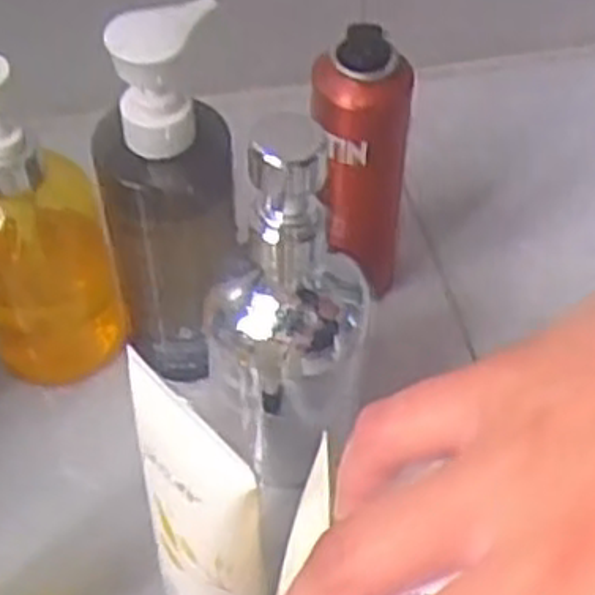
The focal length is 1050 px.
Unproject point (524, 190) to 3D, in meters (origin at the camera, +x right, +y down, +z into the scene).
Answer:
(0.144, -0.068, 0.659)

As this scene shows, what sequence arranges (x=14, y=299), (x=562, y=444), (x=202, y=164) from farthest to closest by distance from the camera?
(x=14, y=299), (x=202, y=164), (x=562, y=444)

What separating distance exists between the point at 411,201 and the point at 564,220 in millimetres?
96

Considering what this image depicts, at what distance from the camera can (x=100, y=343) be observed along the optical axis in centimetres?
56.5

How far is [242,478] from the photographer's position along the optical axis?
342 millimetres

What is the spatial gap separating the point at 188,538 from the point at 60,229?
23.1cm

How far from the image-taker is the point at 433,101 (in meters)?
0.70

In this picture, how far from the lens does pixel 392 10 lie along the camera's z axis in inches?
28.43

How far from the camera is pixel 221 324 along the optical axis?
46.2 cm

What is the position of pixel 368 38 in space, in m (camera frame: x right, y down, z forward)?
(0.033, -0.119, 0.481)

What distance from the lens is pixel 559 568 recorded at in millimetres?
186

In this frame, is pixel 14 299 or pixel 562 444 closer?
pixel 562 444

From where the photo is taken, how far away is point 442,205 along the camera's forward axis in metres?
0.65

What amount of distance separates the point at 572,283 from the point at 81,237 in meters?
0.28

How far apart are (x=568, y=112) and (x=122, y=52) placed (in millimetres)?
377

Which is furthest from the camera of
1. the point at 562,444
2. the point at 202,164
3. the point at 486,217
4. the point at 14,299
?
the point at 486,217

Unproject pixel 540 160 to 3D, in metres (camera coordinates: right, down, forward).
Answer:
(0.156, -0.088, 0.667)

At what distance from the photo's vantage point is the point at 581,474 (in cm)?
18.9

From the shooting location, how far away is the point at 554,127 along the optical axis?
27.02 inches

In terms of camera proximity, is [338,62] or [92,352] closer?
[338,62]

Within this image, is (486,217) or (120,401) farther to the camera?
(486,217)

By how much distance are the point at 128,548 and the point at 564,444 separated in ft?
1.16

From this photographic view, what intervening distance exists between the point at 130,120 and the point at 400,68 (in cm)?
12.9
